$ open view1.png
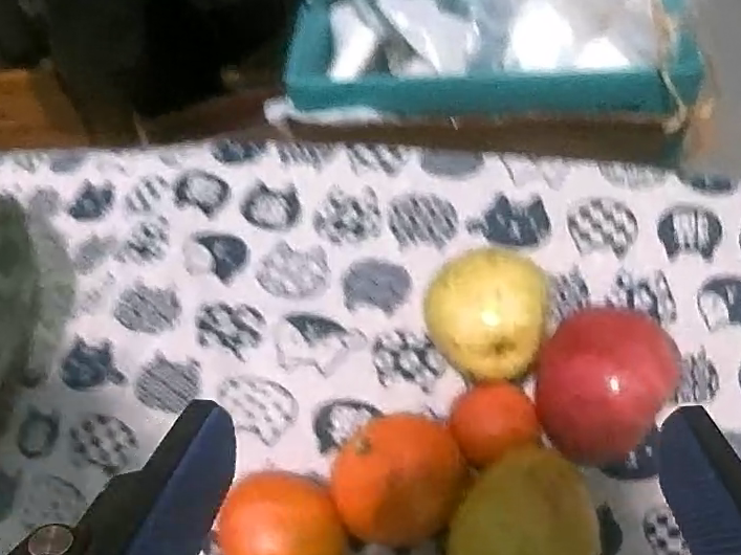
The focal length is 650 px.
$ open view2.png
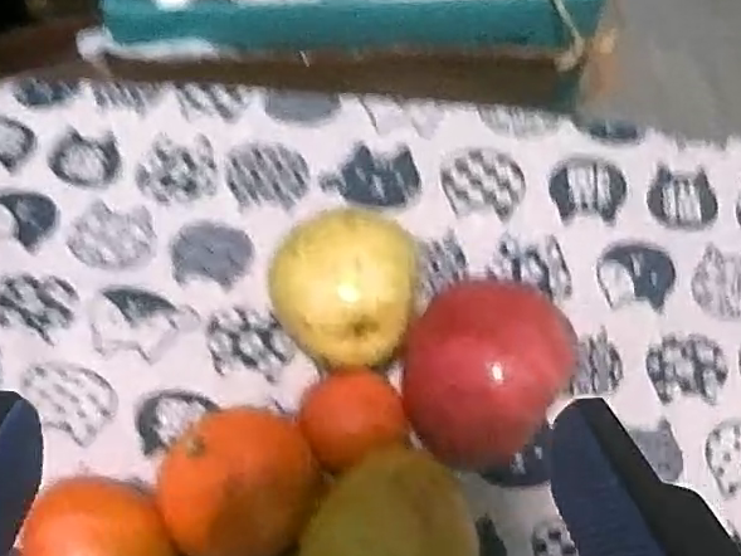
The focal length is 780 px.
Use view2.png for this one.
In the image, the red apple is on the right.
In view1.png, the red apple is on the right.
